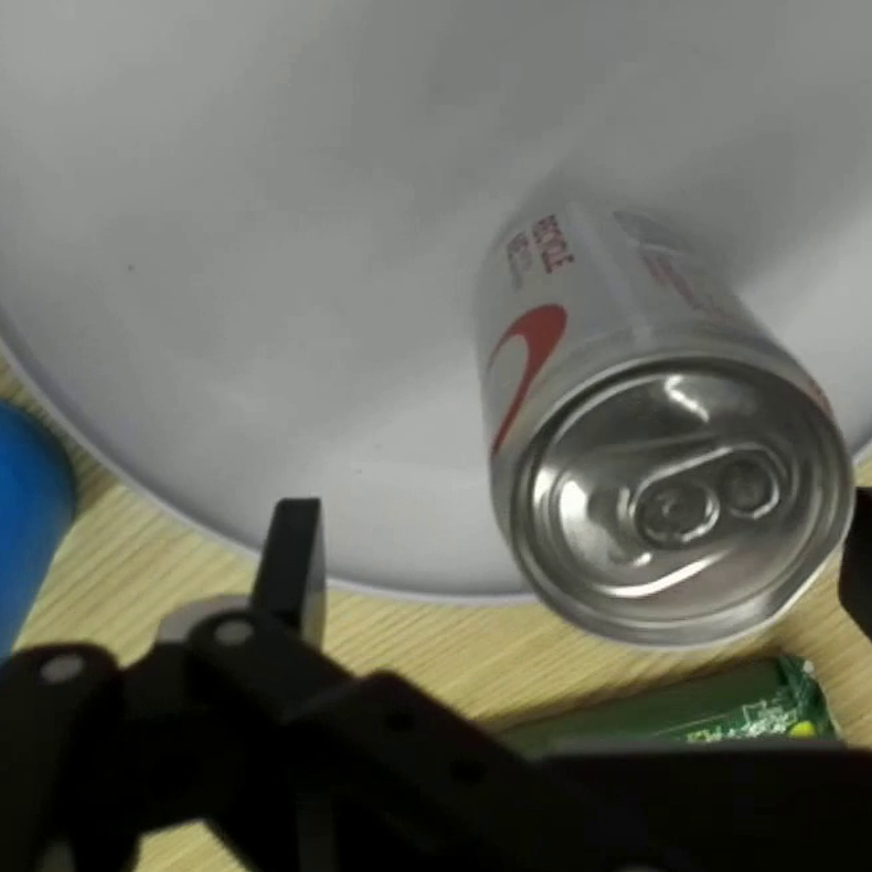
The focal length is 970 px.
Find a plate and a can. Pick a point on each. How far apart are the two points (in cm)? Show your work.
Plate: pixel (237, 139), depth: about 23.5 cm
Can: pixel (667, 448), depth: about 14.6 cm
Gap across the image: about 10.8 cm
Depth gap = 23.5 - 14.6 = 8.9 cm
Distance = sqrt(gap across the image^2 + depth gap^2) = sqrt(10.8^2 + 8.9^2) = 14.0 cm
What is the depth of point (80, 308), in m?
0.250
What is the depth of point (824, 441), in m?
0.145
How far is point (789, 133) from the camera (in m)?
0.229
